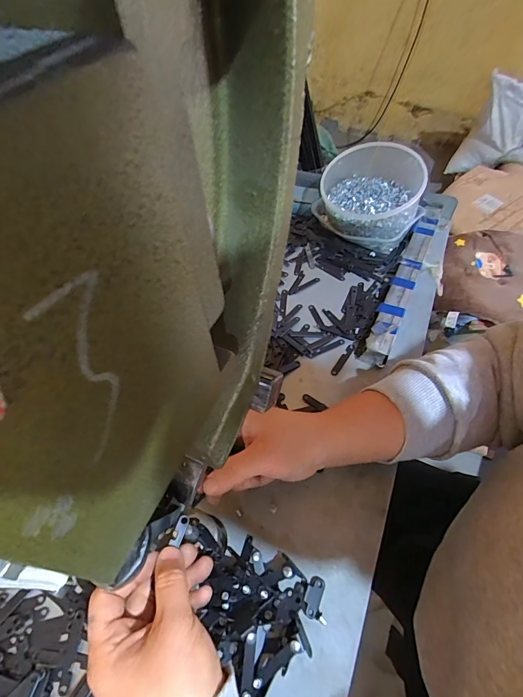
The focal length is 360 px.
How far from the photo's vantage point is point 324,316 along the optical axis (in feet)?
1.588

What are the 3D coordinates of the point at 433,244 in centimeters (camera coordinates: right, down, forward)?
(27.0, -16.3, 56.6)

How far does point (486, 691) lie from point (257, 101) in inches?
14.33

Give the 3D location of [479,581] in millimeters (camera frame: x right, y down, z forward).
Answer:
(164, 175, 270)

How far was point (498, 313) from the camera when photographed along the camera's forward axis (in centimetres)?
86.5

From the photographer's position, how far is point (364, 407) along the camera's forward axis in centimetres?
32.3

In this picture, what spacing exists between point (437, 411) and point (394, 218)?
318mm

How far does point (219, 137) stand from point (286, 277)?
397 millimetres

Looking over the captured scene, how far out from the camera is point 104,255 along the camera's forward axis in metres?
0.073

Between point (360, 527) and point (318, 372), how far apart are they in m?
0.172

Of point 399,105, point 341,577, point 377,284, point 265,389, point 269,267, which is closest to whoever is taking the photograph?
point 269,267

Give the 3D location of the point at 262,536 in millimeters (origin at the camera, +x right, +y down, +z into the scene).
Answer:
(1, 173, 331)

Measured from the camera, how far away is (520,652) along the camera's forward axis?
0.222m

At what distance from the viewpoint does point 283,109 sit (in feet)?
0.433

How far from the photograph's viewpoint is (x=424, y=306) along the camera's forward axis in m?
0.497

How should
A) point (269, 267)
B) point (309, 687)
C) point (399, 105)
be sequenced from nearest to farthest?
point (269, 267)
point (309, 687)
point (399, 105)

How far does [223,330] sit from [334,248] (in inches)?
17.47

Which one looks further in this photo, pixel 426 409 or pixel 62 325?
pixel 426 409

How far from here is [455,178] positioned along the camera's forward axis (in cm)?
196.7

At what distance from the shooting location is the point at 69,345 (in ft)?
0.235

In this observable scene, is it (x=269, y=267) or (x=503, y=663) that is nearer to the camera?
(x=269, y=267)
